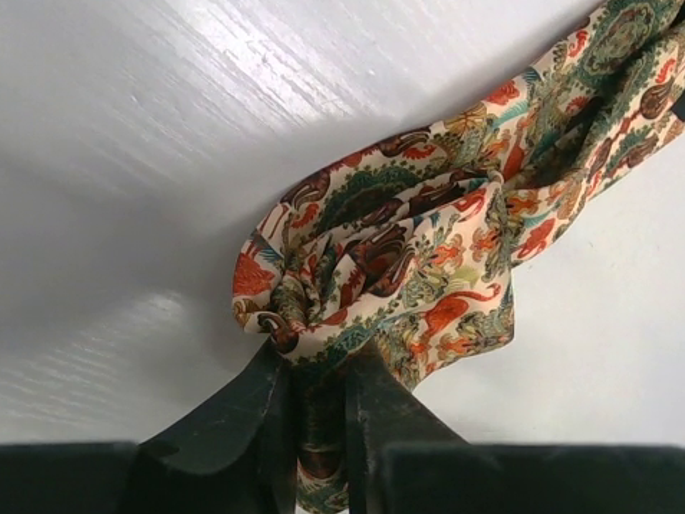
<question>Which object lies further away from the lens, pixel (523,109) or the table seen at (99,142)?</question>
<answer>pixel (523,109)</answer>
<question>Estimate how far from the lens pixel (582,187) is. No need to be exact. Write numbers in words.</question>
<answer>eighteen centimetres</answer>
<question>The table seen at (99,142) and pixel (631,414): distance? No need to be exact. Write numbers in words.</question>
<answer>thirty-seven centimetres</answer>
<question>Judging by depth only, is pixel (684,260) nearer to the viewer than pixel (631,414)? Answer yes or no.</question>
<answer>yes</answer>
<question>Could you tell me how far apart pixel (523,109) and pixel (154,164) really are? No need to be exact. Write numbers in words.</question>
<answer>eleven centimetres</answer>
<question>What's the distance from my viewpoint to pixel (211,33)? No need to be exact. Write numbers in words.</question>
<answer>thirteen centimetres</answer>
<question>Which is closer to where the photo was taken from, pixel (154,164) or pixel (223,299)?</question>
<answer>pixel (154,164)</answer>
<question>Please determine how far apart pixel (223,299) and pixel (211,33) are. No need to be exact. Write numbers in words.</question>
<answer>seven centimetres</answer>
